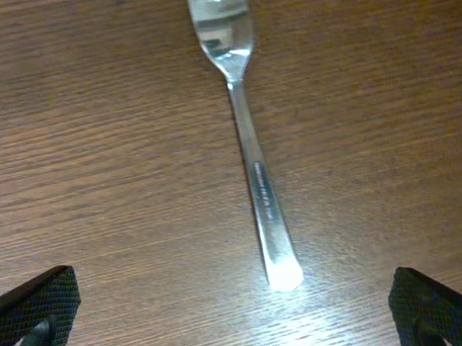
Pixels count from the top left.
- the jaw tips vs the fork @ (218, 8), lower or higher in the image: lower
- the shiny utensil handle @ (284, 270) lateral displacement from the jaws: 3 cm to the right
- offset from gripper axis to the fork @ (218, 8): 1 cm to the left / 7 cm up
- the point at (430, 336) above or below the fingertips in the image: below
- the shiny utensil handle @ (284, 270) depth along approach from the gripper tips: 7 cm
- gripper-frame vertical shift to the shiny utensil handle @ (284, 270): 6 cm down
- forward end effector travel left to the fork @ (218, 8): 10 cm
